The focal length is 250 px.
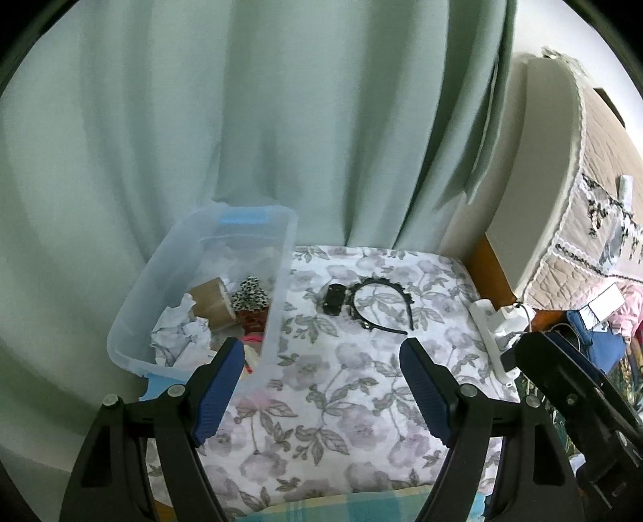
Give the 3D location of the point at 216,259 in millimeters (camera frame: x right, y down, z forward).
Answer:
(-234, -38, 526)

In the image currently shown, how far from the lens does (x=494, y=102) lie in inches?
10.26

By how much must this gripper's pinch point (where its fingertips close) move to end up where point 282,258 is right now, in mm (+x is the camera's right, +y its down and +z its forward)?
(-47, -57, 181)

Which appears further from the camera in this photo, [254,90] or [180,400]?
[254,90]

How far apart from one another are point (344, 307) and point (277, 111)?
1.198 ft

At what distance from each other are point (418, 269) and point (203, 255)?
469 millimetres

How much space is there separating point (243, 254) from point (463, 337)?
1.665ft

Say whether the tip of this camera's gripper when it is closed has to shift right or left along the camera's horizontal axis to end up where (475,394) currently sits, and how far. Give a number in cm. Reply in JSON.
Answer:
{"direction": "right", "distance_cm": 5.5}

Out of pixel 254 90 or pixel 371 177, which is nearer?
pixel 254 90

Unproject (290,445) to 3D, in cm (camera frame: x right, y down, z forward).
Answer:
(-4.0, 23.8, 28.6)

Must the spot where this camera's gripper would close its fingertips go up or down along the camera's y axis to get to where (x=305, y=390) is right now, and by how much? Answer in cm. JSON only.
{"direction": "down", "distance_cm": 14.1}

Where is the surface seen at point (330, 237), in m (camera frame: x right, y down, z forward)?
(0.025, -0.087, 0.555)

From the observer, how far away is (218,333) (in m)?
0.40

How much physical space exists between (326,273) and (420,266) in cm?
22.8

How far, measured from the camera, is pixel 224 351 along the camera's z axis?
0.332 feet

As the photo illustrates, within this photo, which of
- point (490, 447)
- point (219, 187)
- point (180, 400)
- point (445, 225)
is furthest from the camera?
point (445, 225)

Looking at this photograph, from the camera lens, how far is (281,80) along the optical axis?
0.28m

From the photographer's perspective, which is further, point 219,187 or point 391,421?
point 219,187

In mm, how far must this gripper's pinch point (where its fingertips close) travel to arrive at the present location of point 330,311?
305

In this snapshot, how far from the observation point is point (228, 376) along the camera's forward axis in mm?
96

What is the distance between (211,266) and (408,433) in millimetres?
503

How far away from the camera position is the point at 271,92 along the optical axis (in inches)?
11.41

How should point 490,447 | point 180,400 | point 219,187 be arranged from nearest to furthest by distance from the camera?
1. point 180,400
2. point 490,447
3. point 219,187

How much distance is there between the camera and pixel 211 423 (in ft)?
0.23

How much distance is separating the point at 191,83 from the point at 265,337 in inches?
15.75

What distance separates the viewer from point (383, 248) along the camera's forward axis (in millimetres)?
569

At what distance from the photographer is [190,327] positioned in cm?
29.1
